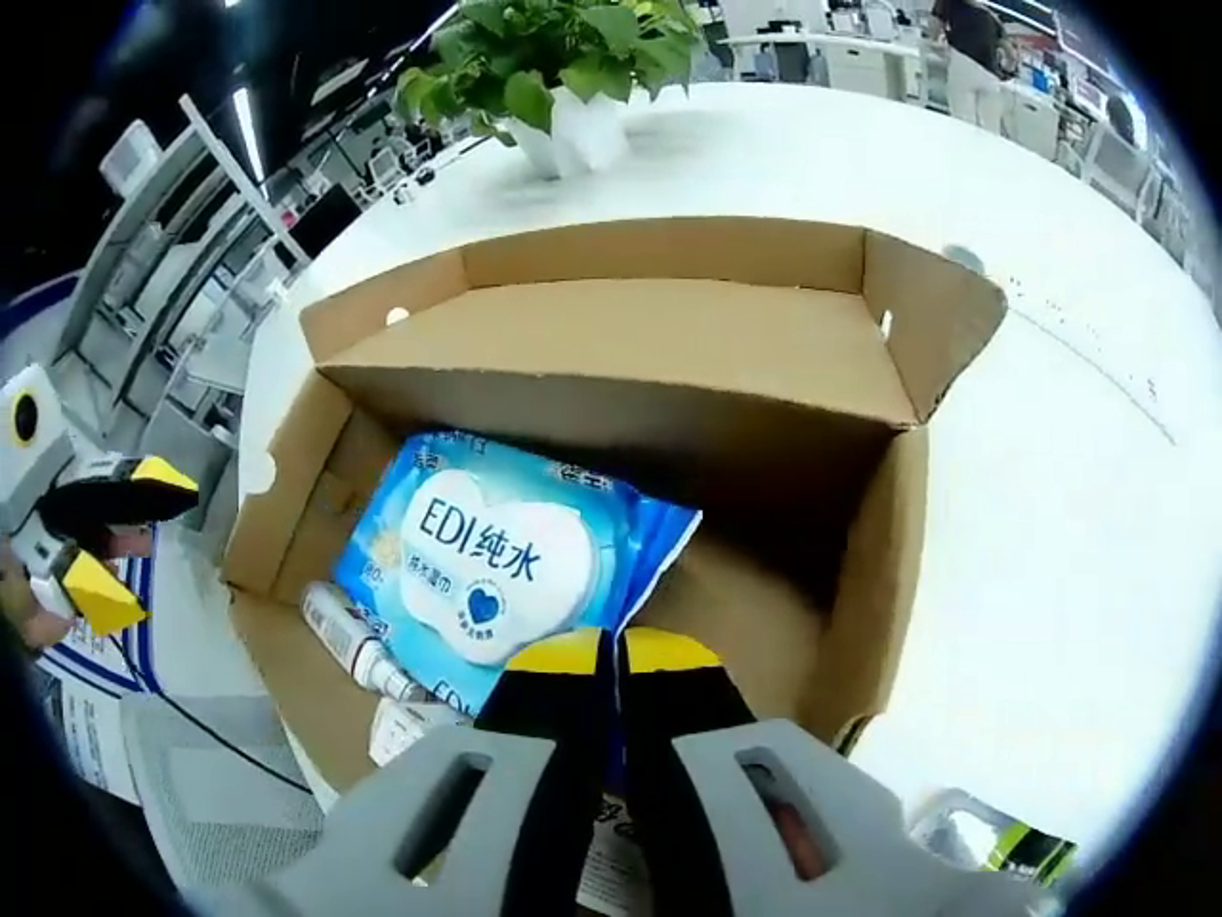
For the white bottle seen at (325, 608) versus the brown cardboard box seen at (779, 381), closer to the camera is the brown cardboard box.
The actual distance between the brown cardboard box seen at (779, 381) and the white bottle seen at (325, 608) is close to 25.4 cm.
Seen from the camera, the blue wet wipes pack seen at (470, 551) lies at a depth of 15.8 cm.
